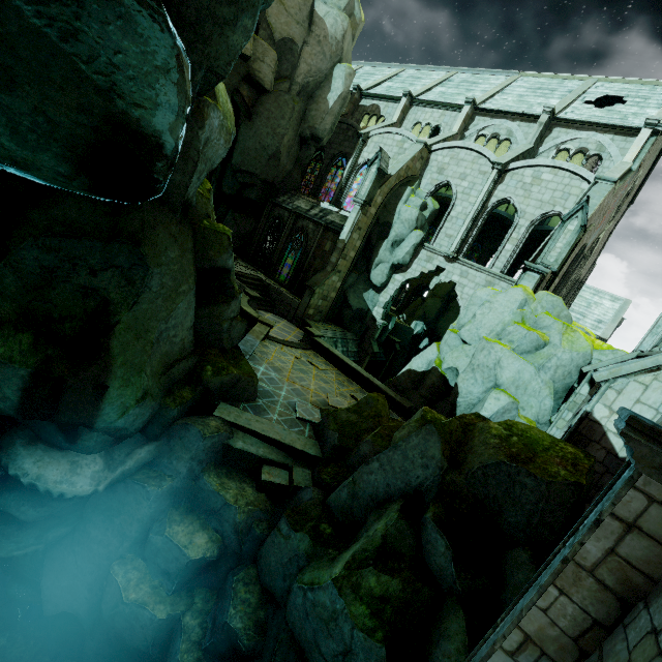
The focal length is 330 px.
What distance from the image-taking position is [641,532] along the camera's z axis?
3.11 metres

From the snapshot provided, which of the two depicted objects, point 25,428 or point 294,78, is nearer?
point 25,428

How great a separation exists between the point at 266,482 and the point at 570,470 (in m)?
7.17

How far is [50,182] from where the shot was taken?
5.51 meters

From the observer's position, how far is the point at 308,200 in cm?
2730

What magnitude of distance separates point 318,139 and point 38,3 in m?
25.5

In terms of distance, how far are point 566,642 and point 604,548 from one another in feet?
3.56

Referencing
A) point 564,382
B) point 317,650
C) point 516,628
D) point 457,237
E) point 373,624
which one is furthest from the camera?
point 457,237

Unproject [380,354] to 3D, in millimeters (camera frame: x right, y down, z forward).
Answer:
(4428, 2097, 29828)

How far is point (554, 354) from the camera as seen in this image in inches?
527

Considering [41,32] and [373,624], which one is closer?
[41,32]

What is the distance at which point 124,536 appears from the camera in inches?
328

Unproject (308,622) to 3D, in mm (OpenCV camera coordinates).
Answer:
(-413, 5405, 6145)

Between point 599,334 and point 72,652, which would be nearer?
point 72,652

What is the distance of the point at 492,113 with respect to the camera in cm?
2558

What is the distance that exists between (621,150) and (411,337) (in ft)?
72.9

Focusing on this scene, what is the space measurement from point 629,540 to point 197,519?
8.87 m

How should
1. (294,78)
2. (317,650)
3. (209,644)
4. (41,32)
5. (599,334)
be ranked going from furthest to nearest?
(599,334), (294,78), (209,644), (317,650), (41,32)

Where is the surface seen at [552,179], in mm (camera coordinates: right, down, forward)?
(13438, -9178, 20047)

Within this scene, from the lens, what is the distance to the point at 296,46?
24.1 m

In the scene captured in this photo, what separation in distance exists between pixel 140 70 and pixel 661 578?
8681 mm

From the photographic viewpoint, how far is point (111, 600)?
7.80 metres

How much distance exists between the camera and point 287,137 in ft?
83.1
